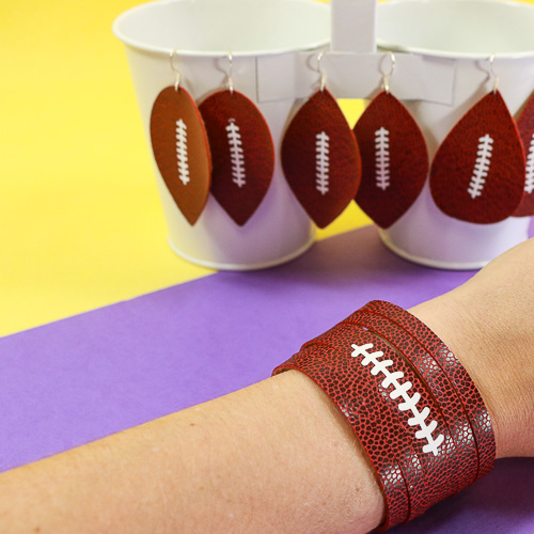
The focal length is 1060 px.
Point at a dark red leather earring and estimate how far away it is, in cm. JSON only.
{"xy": [322, 157], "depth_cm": 48.3}
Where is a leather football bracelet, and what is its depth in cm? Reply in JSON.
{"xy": [402, 405], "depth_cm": 34.5}
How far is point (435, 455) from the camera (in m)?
0.34
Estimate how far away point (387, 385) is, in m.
0.35
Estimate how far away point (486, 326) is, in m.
0.38
